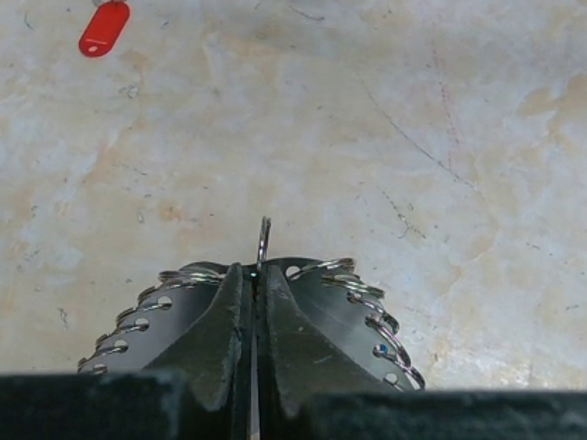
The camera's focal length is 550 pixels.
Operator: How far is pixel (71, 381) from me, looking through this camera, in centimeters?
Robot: 3.4 cm from the camera.
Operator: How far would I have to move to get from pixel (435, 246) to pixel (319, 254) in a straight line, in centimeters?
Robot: Looks like 5.7 cm.
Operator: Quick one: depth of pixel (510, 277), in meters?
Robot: 0.267 m or so.
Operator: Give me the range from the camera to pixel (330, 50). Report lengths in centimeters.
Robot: Depth: 33.7 cm.
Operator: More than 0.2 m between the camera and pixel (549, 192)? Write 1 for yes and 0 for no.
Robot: 1
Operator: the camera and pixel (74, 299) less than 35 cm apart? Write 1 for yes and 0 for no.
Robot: 1
